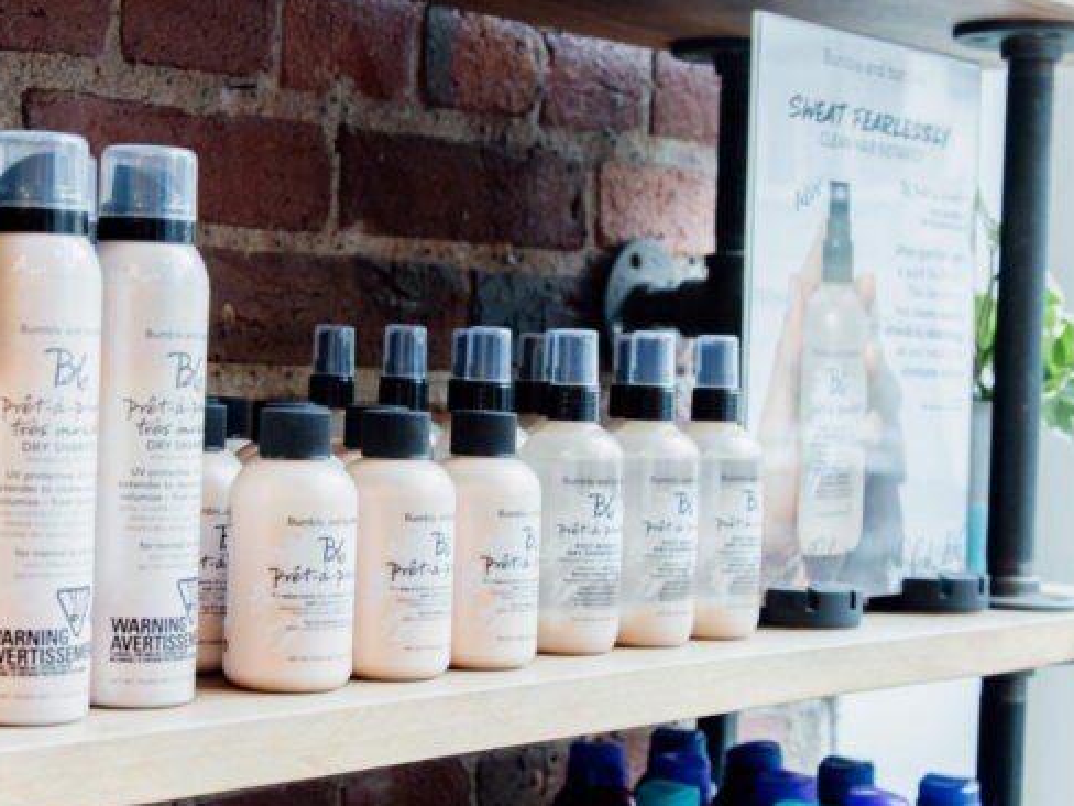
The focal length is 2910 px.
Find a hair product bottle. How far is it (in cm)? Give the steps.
Position in the image: (34, 439)
Endpoints: (18, 719), (42, 137)
Apparent size = √((42 − 18)² + (719 − 137)²) = 582 px
True size ≈ 22.1 cm
Depth = focal length × true size / apparent size = 2910 × 22.1 / 582 = 110.5 cm
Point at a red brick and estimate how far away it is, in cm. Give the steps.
Position in the image: (223, 150)
Endpoints: (29, 93), (331, 192)
Apparent size = √((331 − 29)² + (192 − 93)²) = 318 px
True size ≈ 16.7 cm
Depth = focal length × true size / apparent size = 2910 × 16.7 / 318 = 152.8 cm
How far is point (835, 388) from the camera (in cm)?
152.6
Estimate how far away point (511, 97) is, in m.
1.683
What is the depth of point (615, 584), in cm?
133.2
